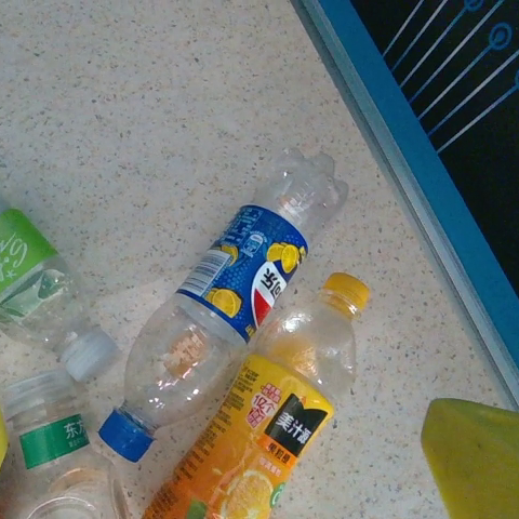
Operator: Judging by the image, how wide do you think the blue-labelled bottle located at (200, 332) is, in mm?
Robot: approximately 54 mm
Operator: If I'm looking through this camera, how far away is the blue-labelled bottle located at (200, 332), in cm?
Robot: approximately 25.1 cm
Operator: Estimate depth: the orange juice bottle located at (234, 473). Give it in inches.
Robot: approximately 8.9 in
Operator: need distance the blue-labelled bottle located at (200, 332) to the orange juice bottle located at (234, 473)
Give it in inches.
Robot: approximately 3.1 in
